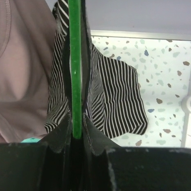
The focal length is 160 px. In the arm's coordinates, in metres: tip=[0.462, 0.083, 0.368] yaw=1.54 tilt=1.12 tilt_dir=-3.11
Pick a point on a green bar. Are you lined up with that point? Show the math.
Green bar: pixel (74, 56)
Spot straight below the gripper: (92, 128)
Gap right in the picture ≈ 0.007 m (measured in the arm's xy plane; from this camera angle, the point appears left of the landing spot)
Gap up in the picture ≈ 0.025 m
Picture right, in the arm's axes = (cos(yaw), sin(yaw)) = (cos(1.54), sin(1.54)) = (0.031, 1.000)
Picture up, in the arm's axes = (-sin(yaw), cos(yaw)) = (-1.000, 0.031)
Move = gap right × picture right + gap up × picture up = 0.007 × (0.031, 1.000) + 0.025 × (-1.000, 0.031) = (-0.025, 0.008) m
Target = tip + move = (0.462, 0.083) + (-0.025, 0.008) = (0.437, 0.091) m
Length of the move = √((-0.025)² + 0.008²) = 0.026 m
Lined up (within 0.02 m)? 0.026 ≥ 0.02, so no
